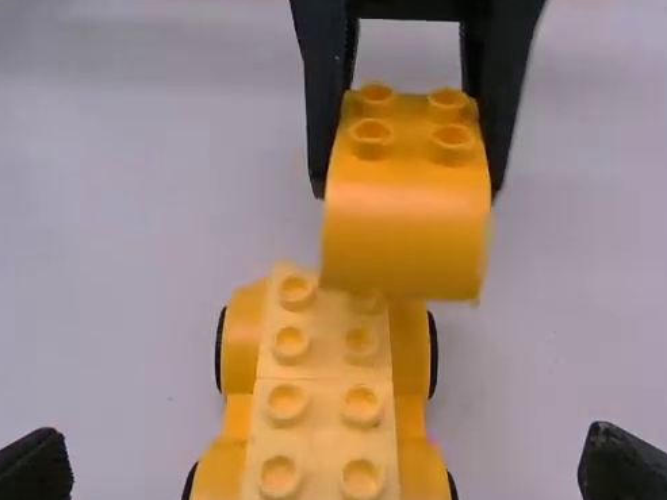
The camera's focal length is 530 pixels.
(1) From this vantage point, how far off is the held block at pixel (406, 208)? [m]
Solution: I'd say 0.101 m.
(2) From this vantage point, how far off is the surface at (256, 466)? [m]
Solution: I'd say 0.106 m.
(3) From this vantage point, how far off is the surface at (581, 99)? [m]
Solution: I'd say 0.286 m.
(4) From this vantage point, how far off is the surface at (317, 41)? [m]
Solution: I'd say 0.113 m.
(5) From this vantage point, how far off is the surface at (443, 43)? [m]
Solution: I'd say 0.330 m.
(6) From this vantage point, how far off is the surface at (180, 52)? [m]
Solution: I'd say 0.321 m.
